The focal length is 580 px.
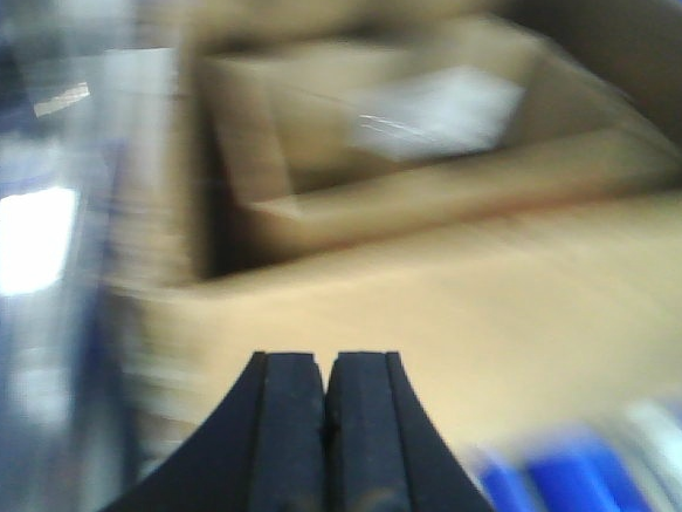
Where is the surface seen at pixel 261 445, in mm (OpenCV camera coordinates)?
(-11, 27, 83)

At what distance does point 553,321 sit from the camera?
0.302 m

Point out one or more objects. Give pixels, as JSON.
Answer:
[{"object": "open box", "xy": [422, 145]}]

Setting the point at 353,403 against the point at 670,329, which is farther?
the point at 670,329

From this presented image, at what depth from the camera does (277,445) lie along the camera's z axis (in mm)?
83

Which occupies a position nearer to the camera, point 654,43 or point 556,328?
point 556,328

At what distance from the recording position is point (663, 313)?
0.322 m

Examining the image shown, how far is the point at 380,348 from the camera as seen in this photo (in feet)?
0.941

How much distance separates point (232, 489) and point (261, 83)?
0.358 m

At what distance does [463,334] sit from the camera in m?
0.291

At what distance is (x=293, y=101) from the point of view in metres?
0.413

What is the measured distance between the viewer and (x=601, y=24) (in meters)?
0.439

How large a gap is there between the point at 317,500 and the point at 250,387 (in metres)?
0.026

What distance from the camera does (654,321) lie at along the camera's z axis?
1.066ft

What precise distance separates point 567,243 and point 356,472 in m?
0.220

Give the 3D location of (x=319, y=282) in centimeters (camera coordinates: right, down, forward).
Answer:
(-0.9, 1.1, 24.3)

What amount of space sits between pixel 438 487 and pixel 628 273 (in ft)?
0.817

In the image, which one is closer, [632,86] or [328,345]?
[328,345]
